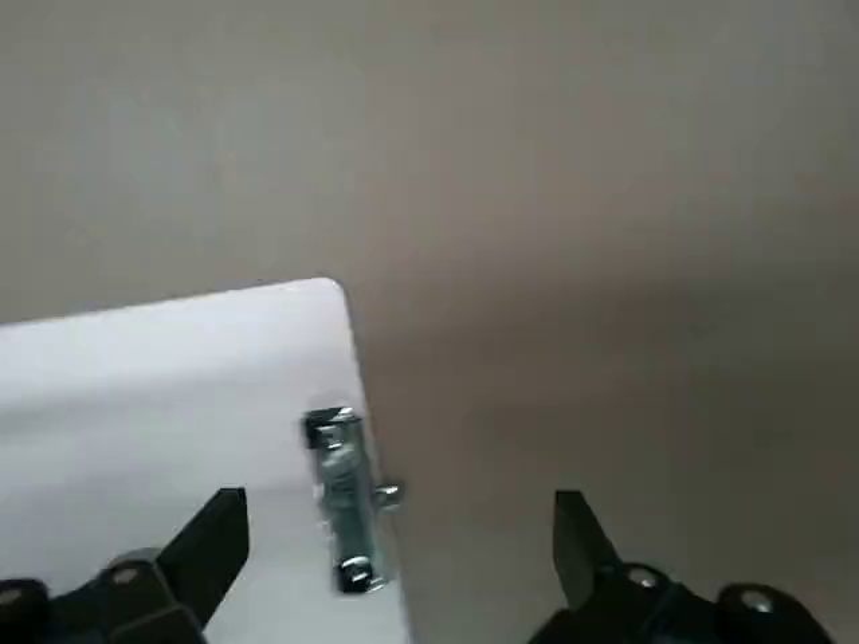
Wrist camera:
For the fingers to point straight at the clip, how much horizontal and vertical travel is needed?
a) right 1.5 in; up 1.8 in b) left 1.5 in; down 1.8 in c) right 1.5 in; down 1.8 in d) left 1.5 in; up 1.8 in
b) left 1.5 in; down 1.8 in
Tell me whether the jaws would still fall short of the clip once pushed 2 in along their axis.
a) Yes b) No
a) Yes
